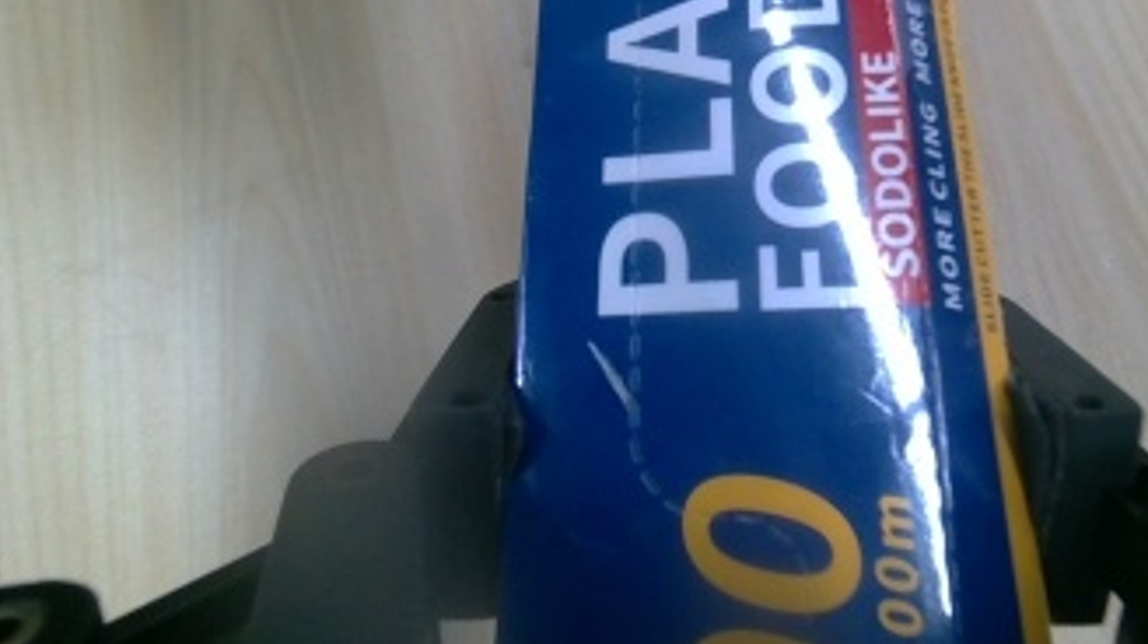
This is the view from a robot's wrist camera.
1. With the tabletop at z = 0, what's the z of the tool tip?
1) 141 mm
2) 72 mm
2)
